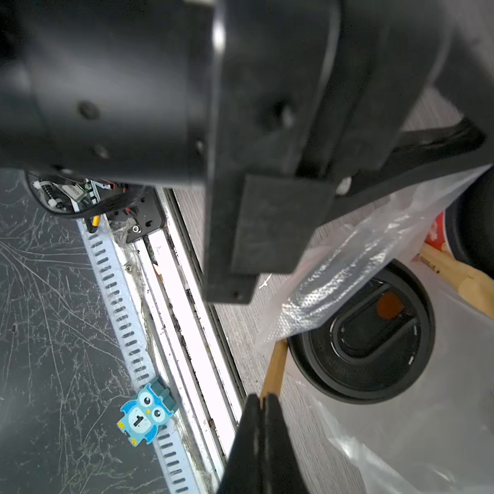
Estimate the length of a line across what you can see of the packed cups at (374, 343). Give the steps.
Actual size: about 7.8 cm
Endpoints: (317, 387), (430, 302)
Apparent size = sqrt((430 - 317)^2 + (387 - 302)^2) = 141 px
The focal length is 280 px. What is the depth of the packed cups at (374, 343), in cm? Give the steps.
Distance from the camera = focal length * actual size / apparent size = 280 * 7.8 / 141 = 15.5 cm
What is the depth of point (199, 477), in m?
0.351
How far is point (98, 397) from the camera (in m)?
0.368
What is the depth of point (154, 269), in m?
0.365
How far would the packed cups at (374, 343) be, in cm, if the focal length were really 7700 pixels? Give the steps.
Distance from the camera = focal length * actual size / apparent size = 7700 * 7.8 / 141 = 426.0 cm
